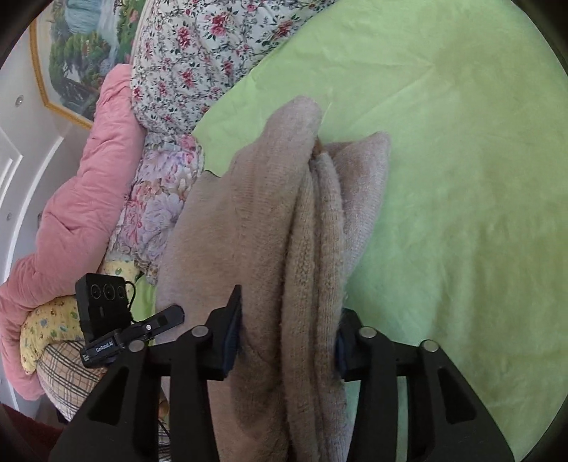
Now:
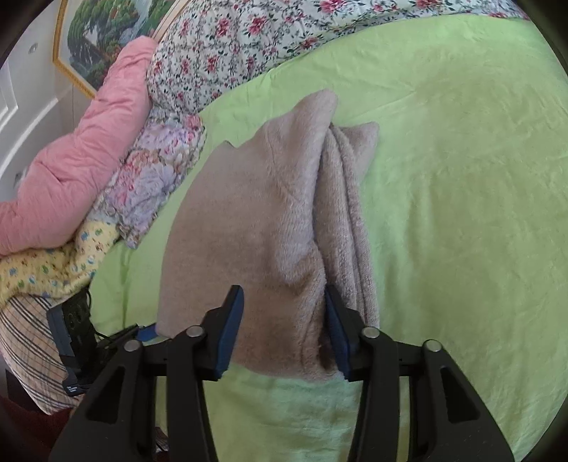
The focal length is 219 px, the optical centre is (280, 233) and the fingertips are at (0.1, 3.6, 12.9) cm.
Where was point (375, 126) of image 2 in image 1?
[382, 140]
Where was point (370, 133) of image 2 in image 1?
[375, 157]
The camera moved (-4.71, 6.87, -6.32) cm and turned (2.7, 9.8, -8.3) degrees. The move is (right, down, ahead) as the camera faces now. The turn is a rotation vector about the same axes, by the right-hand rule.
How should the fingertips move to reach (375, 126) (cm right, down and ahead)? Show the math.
Match in image 1: (382, 140)
Lens distortion: too large to triangulate
Depth by eye ~ 20.6 cm
Right of the camera ~ 10.5 cm
Down from the camera ~ -11.9 cm
From the fingertips = (right, down, depth) - fingertips = (10.5, -11.9, 20.6) - (0.1, 3.6, 12.9) = (10.4, -15.5, 7.7) cm
If I closed now, would that point be between the fingertips? no
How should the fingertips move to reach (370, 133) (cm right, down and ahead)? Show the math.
Match in image 1: (375, 157)
Lens distortion: too large to triangulate
Depth by eye ~ 19.9 cm
Right of the camera ~ 9.5 cm
Down from the camera ~ -10.5 cm
From the fingertips = (right, down, depth) - fingertips = (9.5, -10.5, 19.9) - (0.1, 3.6, 12.9) = (9.4, -14.1, 7.0) cm
If I closed now, would that point be between the fingertips? no
